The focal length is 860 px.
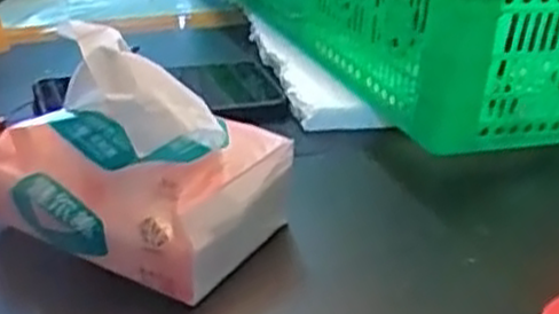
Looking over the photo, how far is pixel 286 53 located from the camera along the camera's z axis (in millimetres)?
661

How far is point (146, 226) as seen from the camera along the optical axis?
396 mm

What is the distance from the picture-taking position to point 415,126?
0.539 metres

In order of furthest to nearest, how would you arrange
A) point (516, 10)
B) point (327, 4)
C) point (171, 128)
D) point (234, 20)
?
point (234, 20) → point (327, 4) → point (516, 10) → point (171, 128)

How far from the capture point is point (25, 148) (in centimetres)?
43.7

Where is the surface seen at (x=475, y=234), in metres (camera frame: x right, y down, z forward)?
(0.105, 0.041, 0.468)

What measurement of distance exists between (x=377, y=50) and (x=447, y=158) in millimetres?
93

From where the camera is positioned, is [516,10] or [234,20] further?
[234,20]

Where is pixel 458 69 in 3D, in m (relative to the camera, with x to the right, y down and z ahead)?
(0.102, -0.050, 0.503)

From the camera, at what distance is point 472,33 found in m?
0.493

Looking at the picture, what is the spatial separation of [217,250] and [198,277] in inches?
0.66

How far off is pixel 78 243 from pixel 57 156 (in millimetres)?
46

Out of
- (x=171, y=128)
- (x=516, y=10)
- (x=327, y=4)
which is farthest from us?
(x=327, y=4)

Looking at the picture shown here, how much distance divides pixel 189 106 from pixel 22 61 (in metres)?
0.324

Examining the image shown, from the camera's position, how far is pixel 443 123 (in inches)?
20.46

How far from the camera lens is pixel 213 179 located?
0.411m

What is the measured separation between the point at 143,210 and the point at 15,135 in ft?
0.300

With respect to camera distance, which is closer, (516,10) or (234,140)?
(234,140)

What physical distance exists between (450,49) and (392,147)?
9.1cm

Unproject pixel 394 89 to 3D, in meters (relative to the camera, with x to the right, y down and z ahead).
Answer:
(0.076, -0.044, 0.578)

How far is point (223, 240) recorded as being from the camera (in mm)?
412

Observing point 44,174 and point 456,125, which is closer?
point 44,174

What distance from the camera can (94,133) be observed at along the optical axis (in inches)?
17.14
